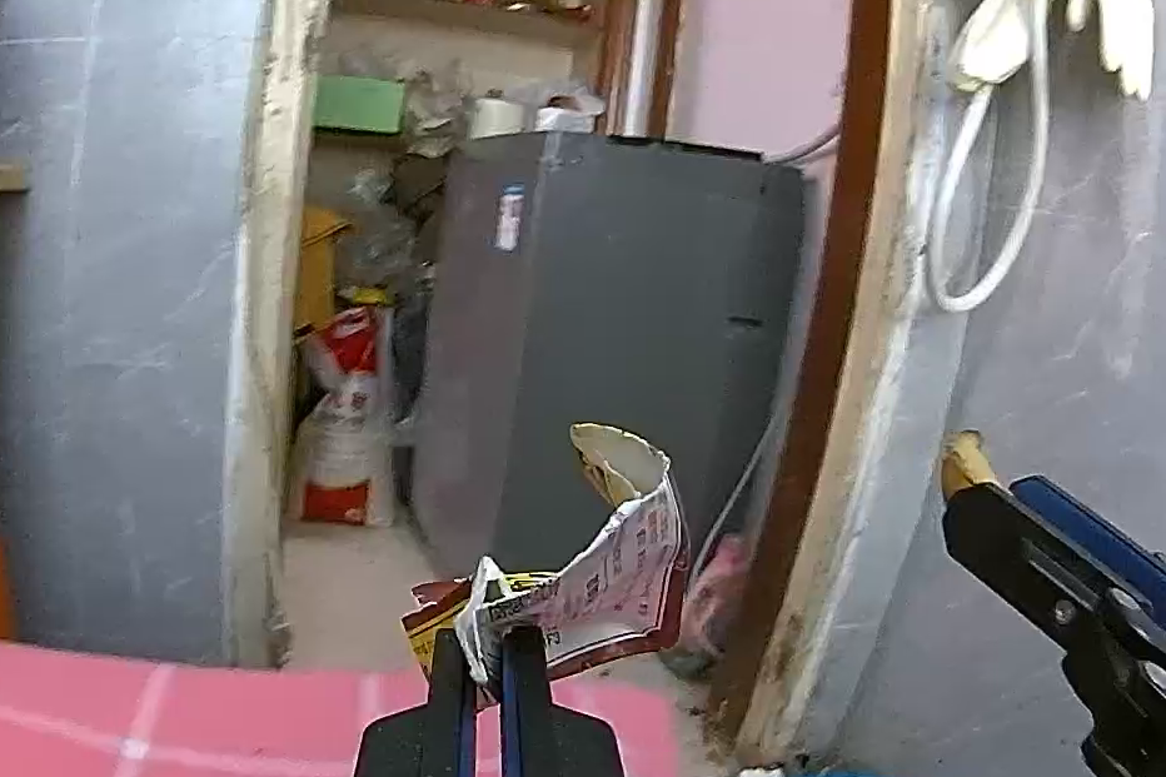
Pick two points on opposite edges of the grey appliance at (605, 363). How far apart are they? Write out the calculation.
Actual span ≈ 63.4 cm
Endpoints: (428, 341), (775, 386)
Span in the image = √((775 − 428)² + (386 − 341)²) = 350 px
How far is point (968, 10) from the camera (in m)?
0.658
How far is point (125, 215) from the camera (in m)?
0.591
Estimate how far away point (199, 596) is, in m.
0.725
